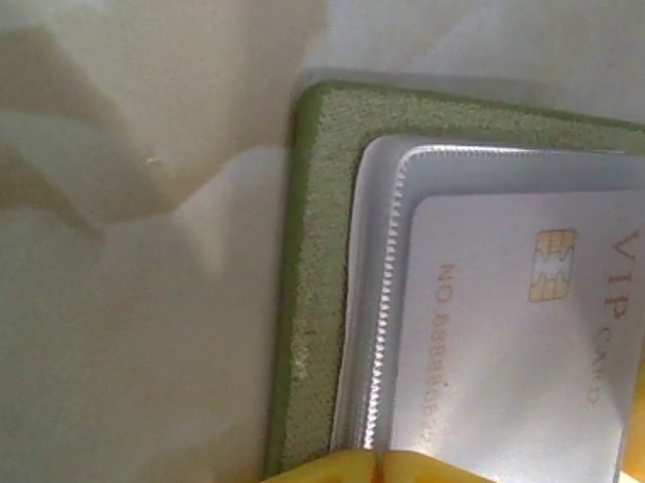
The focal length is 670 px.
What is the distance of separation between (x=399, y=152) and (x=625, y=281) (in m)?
0.053

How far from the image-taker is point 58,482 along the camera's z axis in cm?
7.2

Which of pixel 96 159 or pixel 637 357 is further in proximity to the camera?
pixel 637 357

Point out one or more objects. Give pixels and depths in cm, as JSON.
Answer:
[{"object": "card holder", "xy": [317, 250], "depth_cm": 8.2}, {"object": "pale card", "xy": [519, 337], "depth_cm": 9.8}]

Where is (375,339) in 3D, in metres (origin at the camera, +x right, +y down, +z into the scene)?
(0.007, 0.013, 0.086)

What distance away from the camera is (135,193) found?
0.070 metres

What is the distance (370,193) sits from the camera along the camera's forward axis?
8.3 centimetres

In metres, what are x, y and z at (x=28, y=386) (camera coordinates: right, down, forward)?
(-0.029, 0.014, 0.068)

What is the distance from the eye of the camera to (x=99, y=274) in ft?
0.228

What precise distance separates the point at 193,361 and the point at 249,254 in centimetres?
1.4

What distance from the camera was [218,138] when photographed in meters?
0.074

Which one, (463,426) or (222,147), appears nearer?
(222,147)

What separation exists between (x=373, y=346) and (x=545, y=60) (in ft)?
0.182

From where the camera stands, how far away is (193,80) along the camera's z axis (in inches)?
2.78

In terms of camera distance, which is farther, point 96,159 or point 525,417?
point 525,417

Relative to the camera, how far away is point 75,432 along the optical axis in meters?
0.072

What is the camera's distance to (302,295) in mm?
83

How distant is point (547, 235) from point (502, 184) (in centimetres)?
1.2
